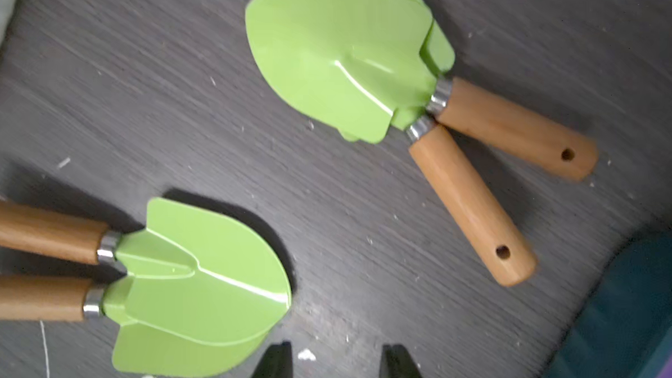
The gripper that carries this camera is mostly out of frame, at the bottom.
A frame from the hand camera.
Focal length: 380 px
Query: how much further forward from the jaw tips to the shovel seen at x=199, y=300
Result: 99 millimetres
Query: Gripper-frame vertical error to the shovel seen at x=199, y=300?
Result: down 88 millimetres
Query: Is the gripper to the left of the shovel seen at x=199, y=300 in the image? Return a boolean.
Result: false
